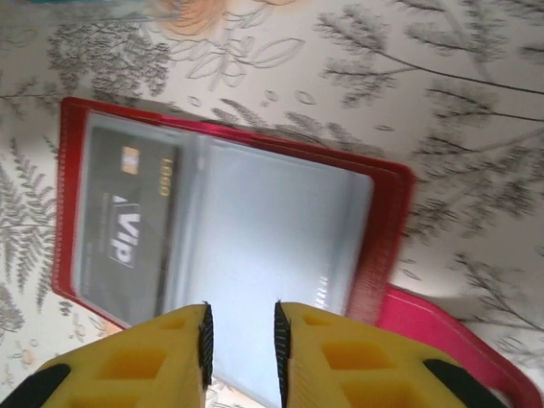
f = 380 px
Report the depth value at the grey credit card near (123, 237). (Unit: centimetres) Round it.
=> Looks like 17 cm.
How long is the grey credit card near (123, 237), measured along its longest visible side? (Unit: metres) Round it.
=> Around 0.09 m, longest side.
